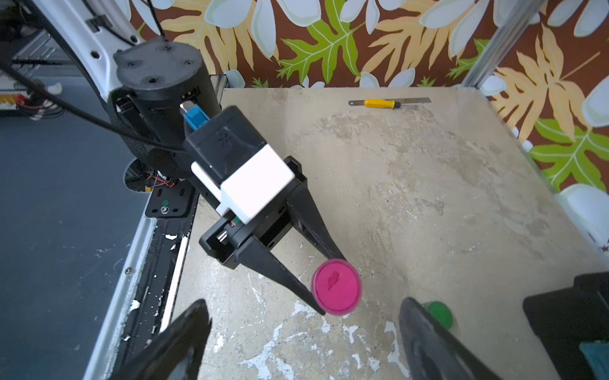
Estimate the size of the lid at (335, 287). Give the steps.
Physical span ≈ 3.2 cm
Endpoints: (314, 298), (358, 276)
Span in the image = √((358 - 314)² + (298 - 276)²) = 49 px
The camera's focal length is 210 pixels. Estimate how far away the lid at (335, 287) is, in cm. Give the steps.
Distance from the camera = focal length · physical span / span in the image = 210 · 3.2 / 49 = 13.7 cm
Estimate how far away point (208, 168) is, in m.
0.098
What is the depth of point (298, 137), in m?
0.491
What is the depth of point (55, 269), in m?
0.333
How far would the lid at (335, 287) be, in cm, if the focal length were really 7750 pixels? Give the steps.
Distance from the camera = focal length · physical span / span in the image = 7750 · 3.2 / 49 = 506.1 cm
